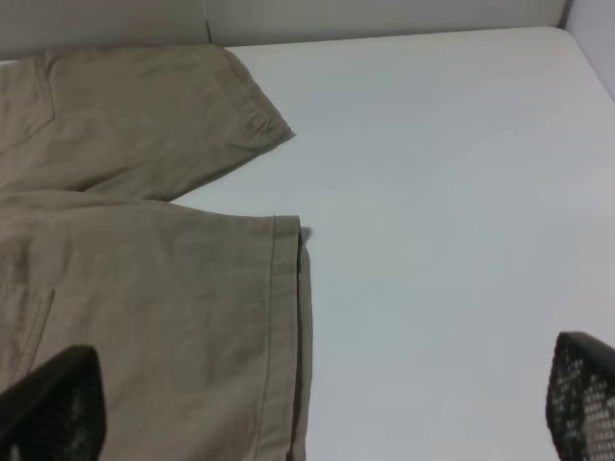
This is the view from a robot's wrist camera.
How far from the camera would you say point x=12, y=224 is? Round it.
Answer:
46 cm
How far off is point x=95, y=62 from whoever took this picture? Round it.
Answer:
61 cm
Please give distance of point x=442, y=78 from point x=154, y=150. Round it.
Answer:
30 cm
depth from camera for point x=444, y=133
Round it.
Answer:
56 cm
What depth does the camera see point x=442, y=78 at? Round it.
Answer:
61 cm
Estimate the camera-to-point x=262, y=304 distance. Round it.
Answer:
44 cm
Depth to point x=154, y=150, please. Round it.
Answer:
53 cm
